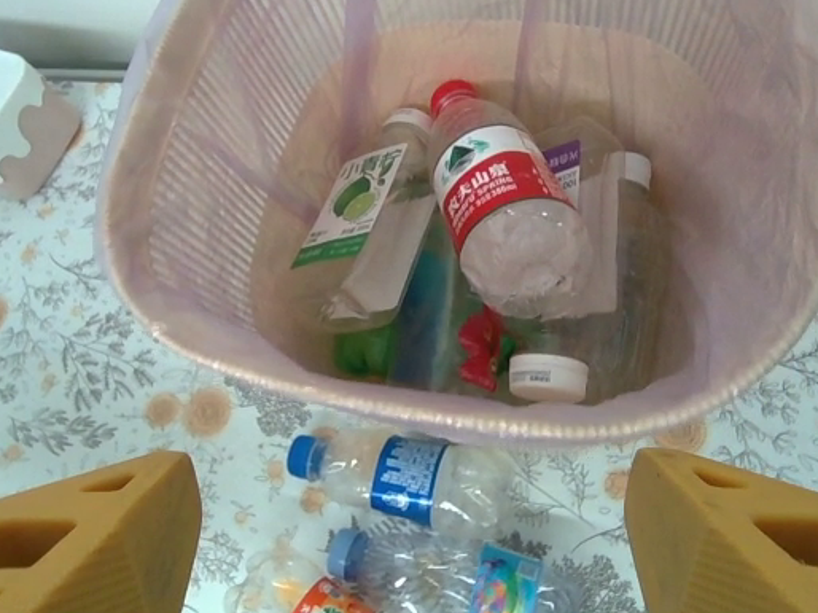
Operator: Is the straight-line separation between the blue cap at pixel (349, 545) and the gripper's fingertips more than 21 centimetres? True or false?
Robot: true
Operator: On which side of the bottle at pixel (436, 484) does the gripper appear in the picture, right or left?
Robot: left
